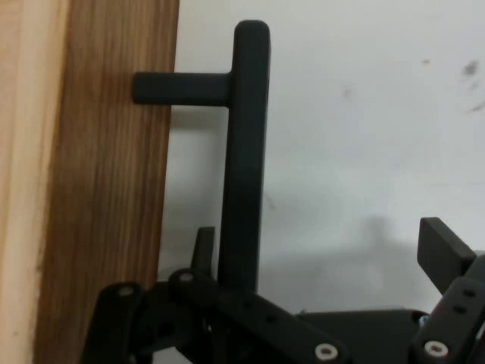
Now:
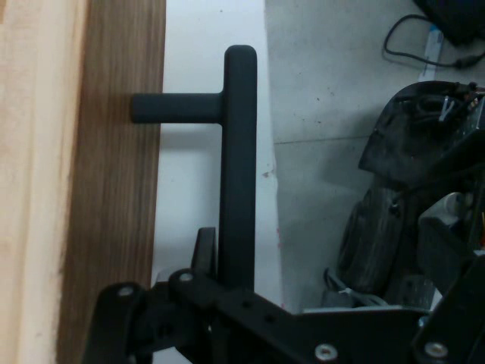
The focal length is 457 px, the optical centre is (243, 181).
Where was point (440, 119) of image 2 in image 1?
out of view
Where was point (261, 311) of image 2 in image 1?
on the gripper
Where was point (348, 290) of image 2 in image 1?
out of view
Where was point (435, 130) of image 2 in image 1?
out of view
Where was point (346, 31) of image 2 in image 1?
out of view
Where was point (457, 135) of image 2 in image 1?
out of view
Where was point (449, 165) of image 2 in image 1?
out of view
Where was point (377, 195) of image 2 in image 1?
out of view
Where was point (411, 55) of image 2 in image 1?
out of view
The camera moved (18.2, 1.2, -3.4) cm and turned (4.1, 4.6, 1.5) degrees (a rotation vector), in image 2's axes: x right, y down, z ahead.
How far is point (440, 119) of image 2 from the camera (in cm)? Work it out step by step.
Match in image 1: out of view, so can't triangulate
Depth ≈ 62.7 cm
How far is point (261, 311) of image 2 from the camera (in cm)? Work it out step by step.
Match in image 1: it moves with the camera, so can't triangulate
Depth ≈ 11.2 cm
